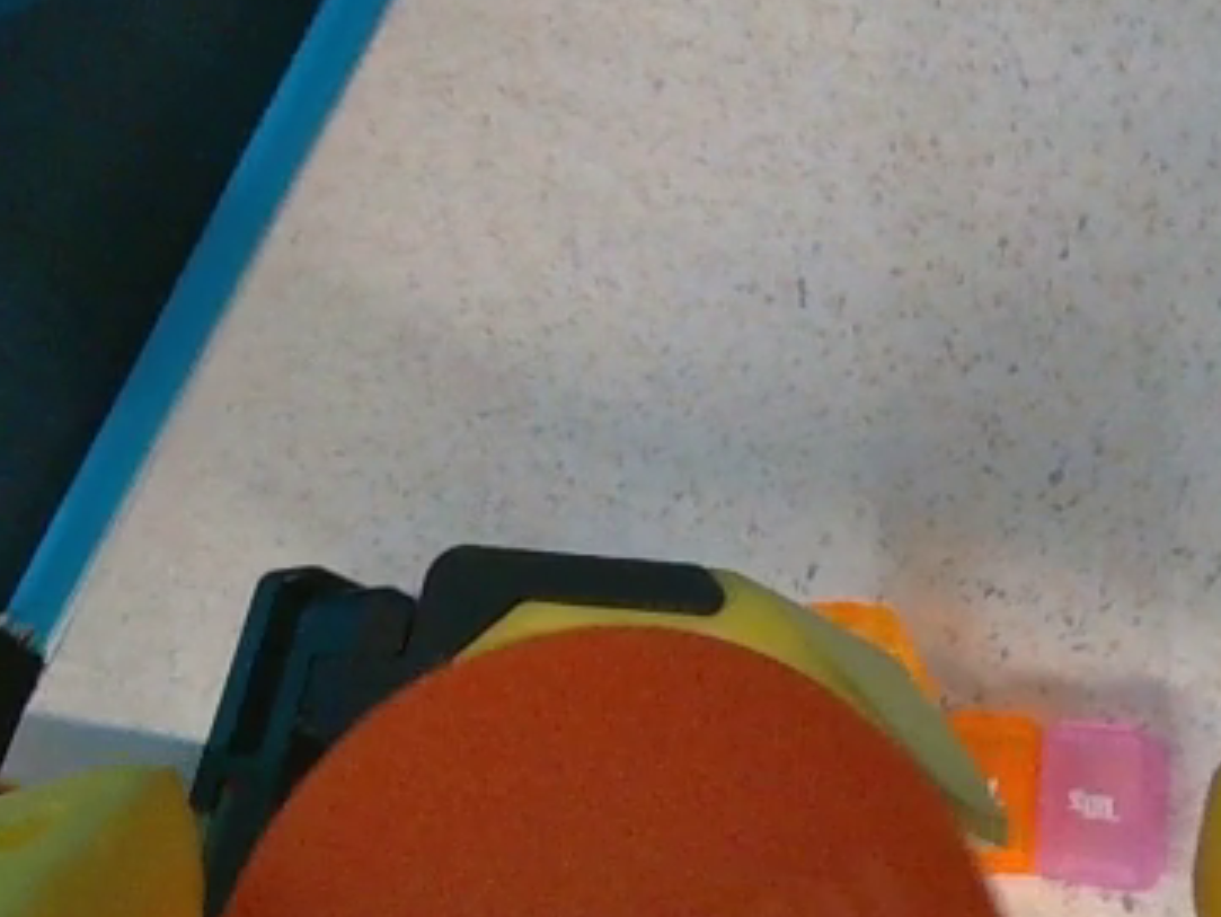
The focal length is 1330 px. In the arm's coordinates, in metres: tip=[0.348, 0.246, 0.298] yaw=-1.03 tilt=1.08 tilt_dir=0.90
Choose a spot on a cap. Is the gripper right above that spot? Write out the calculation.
Cap: pixel (603, 867)
Going straight down, the gripper lands at: (694, 830)
Gap right in the picture ~ 0.006 m, ignoring height (the point only appears left of the landing spot because of the viewpoint)
Gap up in the picture ~ -0.005 m
Picture right, in the arm's axes = (cos(yaw), sin(yaw)) = (cos(-1.03), sin(-1.03)) = (0.515, -0.857)
Picture up, in the arm's axes = (-sin(yaw), cos(yaw)) = (0.857, 0.515)
Move = gap right * picture right + gap up * picture up = 0.006 * (0.515, -0.857) + (-0.005) * (0.857, 0.515) = (-0.001, -0.008) m
New position = tip + move = (0.348, 0.246) + (-0.001, -0.008) = (0.347, 0.238) m
Length of the move = sqrt((-0.001)**2 + (-0.008)**2) = 0.008 m
Lined up (within 0.02 m)? 0.008 < 0.02, so yes
